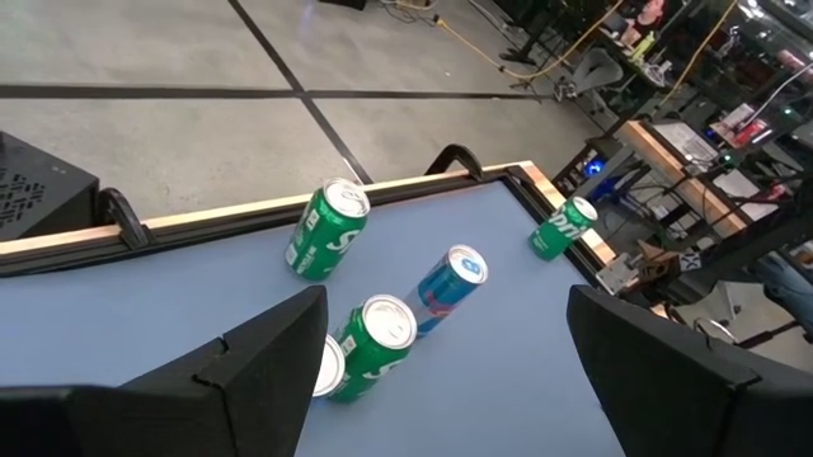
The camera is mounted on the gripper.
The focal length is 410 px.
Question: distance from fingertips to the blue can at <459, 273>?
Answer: 340 millimetres

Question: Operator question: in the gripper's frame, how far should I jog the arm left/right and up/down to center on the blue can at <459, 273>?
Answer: 41 millimetres to the right; 139 millimetres down

